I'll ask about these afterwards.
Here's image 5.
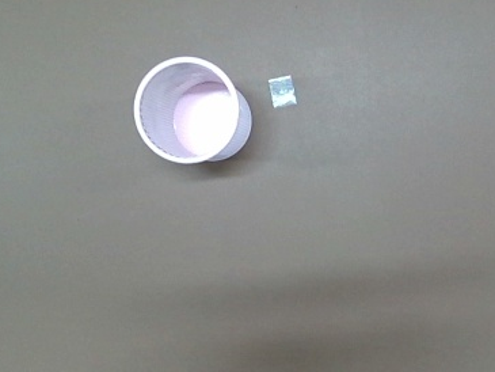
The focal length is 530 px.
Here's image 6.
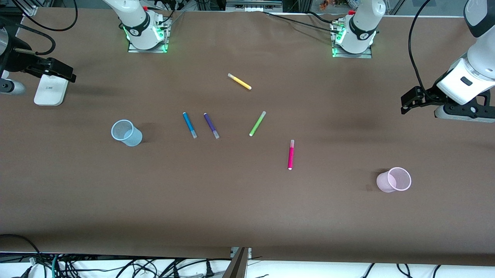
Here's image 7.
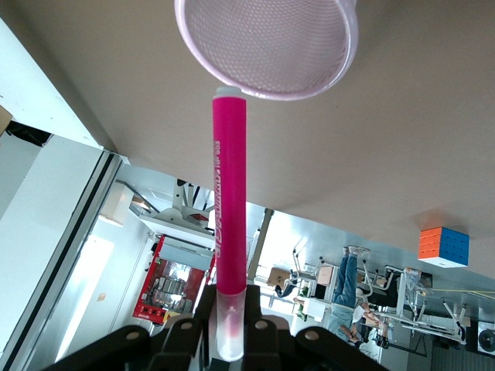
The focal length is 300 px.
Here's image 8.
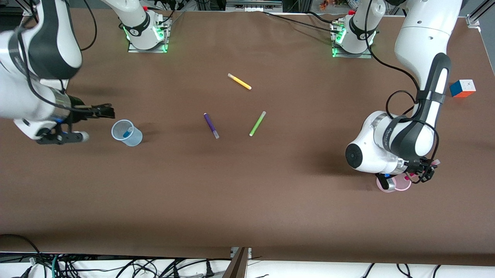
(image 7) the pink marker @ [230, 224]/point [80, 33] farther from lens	point [80, 33]
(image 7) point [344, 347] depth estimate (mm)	103
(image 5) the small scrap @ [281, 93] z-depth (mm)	539
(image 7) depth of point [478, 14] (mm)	199
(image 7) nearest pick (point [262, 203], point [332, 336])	point [332, 336]
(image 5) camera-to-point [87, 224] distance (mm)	574
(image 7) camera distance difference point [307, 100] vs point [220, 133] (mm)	189
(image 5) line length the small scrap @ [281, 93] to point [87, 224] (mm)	244
